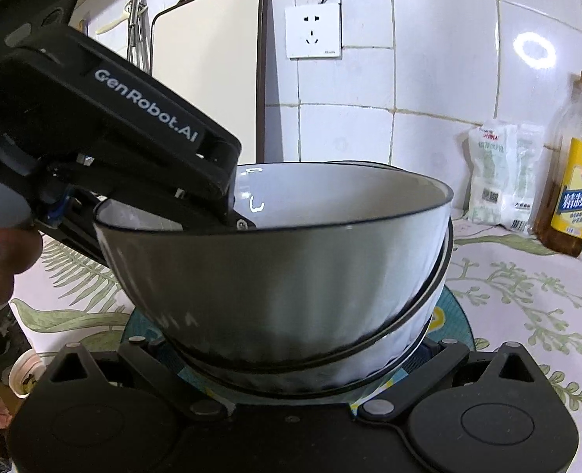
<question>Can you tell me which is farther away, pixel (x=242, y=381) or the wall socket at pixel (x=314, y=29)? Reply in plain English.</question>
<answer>The wall socket at pixel (x=314, y=29) lies farther out.</answer>
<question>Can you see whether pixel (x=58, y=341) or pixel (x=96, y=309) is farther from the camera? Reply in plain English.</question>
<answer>Pixel (x=96, y=309), I'd say.</answer>
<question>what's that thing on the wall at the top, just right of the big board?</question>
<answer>It's a white electrical outlet.</answer>
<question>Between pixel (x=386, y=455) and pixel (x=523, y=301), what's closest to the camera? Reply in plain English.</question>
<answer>Pixel (x=386, y=455) is in front.</answer>
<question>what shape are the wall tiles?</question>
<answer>rectangular</answer>
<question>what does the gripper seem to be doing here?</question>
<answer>stacking or unstacking bowls</answer>
